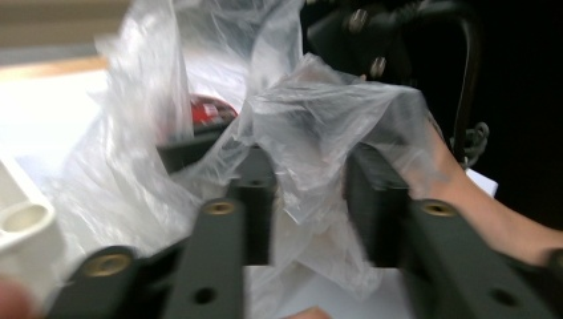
What's the length of the vector from the spot at [209, 117] to the tin @ [209, 110]?
0.011 m

how far away is the tin @ [209, 110] from the camera in this shot
0.230 m

Between the spot at [13, 126] and the spot at [37, 253], what's the distance?
0.240 m

Relative to the camera, is the spot at [126, 209] farther off than the spot at [389, 141]? Answer yes or no.
yes

The spot at [292, 266] closer than 0.51 m to the lens? Answer yes or no.
yes

